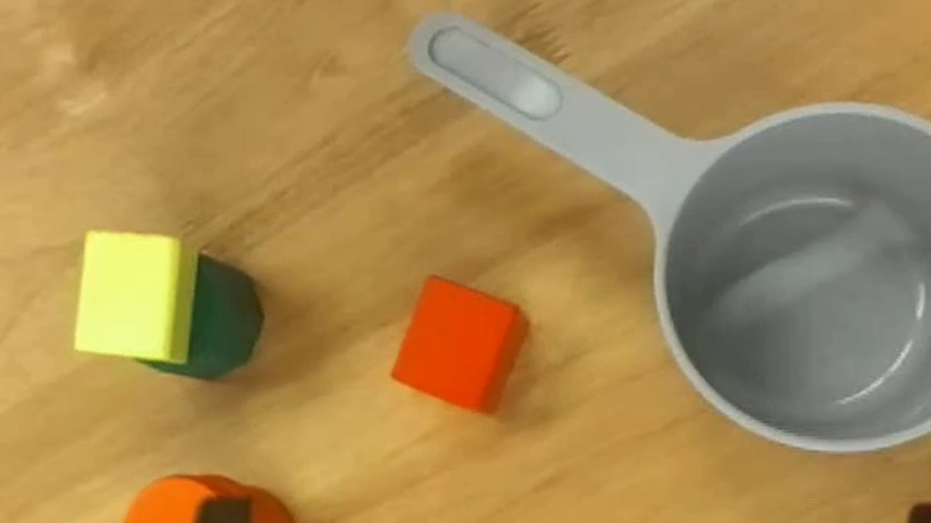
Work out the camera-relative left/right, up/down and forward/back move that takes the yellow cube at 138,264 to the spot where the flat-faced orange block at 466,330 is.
9 centimeters right, 2 centimeters down and 1 centimeter forward.
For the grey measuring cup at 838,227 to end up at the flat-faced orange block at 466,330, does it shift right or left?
Left.
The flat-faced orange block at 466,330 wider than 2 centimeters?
Yes.
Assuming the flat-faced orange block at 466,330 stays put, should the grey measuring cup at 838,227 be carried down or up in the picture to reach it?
Down.
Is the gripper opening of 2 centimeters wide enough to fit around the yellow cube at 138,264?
No.
